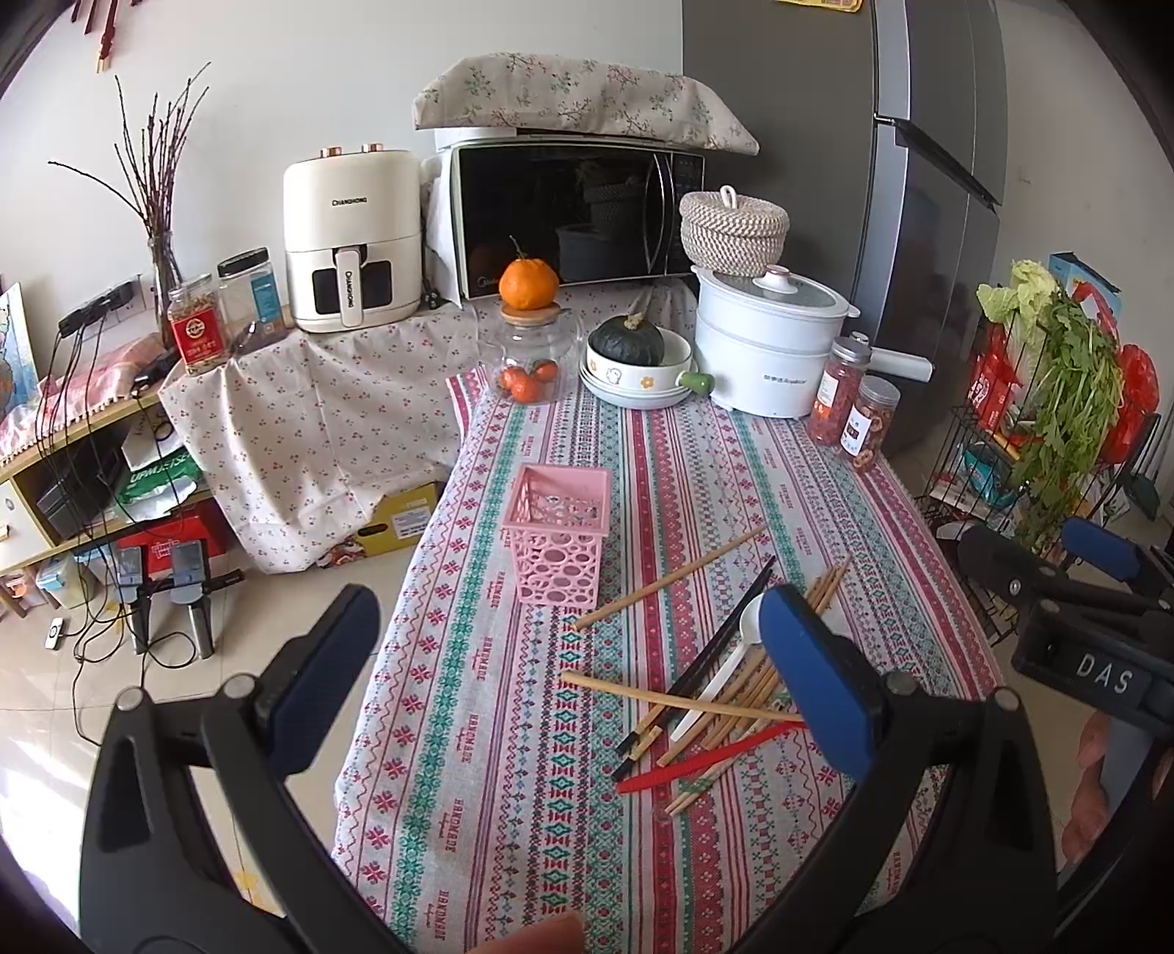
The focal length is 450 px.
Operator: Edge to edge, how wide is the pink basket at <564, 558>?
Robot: 7.1 centimetres
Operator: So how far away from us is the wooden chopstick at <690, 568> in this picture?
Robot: 40.3 centimetres
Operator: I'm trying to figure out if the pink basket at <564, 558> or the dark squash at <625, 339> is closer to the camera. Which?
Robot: The pink basket
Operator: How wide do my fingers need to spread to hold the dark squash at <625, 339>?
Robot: 10.3 centimetres
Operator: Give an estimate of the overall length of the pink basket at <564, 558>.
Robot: 11.9 centimetres
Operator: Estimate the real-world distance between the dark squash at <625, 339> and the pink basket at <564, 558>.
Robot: 35.2 centimetres
